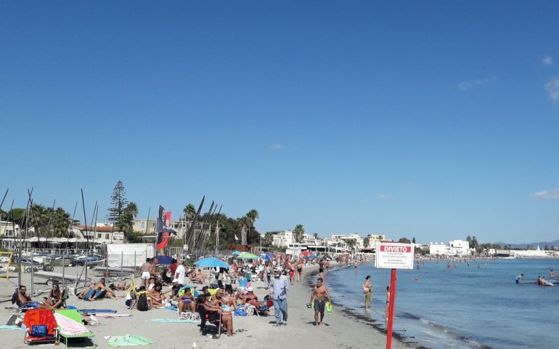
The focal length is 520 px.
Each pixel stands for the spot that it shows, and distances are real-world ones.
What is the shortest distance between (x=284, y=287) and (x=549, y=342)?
36.7 ft

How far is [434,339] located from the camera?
17.3m

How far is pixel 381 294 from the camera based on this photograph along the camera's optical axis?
3656 cm

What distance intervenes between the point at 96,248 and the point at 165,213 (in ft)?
132

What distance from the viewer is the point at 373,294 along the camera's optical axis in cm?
3562

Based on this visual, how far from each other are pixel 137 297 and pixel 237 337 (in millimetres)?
5559

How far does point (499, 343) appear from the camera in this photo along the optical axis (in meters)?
18.1

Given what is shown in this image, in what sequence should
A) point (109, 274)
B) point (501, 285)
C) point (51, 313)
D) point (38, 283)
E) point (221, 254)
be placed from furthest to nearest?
point (221, 254)
point (501, 285)
point (109, 274)
point (38, 283)
point (51, 313)

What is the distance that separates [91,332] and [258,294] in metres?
17.2

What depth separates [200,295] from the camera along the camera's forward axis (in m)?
13.2

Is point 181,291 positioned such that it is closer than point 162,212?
Yes

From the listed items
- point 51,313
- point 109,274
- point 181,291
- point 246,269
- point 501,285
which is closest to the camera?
point 51,313

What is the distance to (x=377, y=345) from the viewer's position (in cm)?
1415

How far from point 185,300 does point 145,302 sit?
1648 millimetres

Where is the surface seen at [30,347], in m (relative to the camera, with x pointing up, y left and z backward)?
(-3.48, 5.01, -10.36)

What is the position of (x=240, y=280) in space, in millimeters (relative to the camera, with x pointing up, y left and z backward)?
(-5852, 2152, -28547)

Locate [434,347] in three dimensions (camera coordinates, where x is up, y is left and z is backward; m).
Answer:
(-5.17, -4.63, -15.39)

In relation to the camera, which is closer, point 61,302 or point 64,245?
point 61,302

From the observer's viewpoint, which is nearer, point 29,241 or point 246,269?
point 246,269

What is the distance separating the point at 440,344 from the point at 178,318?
27.1 feet

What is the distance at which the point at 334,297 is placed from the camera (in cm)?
3075

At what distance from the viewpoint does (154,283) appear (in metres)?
19.2

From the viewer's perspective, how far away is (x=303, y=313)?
66.2 ft
